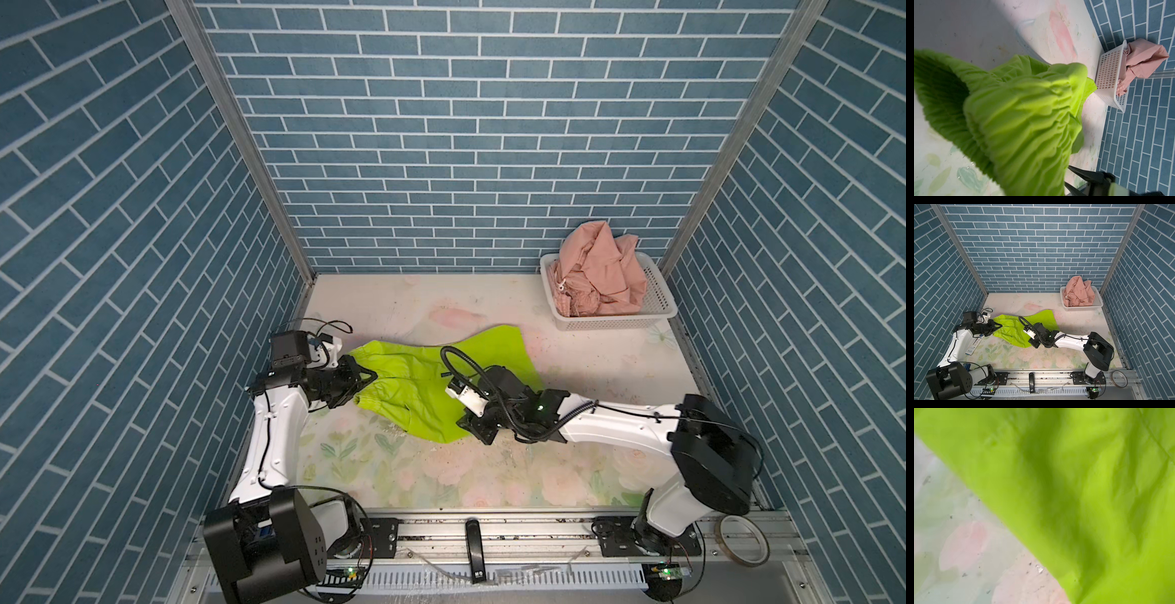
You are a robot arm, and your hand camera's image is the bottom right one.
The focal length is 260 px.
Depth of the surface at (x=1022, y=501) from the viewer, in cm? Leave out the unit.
12.8
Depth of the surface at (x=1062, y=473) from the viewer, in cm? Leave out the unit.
13.0
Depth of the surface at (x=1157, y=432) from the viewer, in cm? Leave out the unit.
13.6
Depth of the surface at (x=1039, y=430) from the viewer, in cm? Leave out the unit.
12.2
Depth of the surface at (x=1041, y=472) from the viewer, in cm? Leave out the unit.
12.6
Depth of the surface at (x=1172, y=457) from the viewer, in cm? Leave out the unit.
14.2
